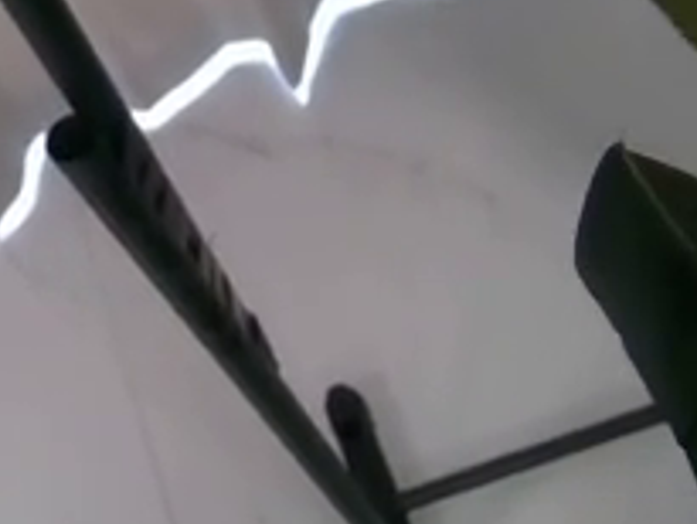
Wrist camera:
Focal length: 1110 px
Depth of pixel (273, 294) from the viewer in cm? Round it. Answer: 123 cm
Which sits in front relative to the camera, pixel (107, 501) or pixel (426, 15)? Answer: Pixel (107, 501)
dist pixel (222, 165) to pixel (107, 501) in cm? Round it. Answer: 42 cm
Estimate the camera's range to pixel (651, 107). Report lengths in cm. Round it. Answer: 126 cm
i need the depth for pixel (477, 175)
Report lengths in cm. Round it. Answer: 126 cm
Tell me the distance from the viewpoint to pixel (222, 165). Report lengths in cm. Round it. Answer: 133 cm
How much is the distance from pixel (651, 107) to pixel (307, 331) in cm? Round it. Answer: 43 cm
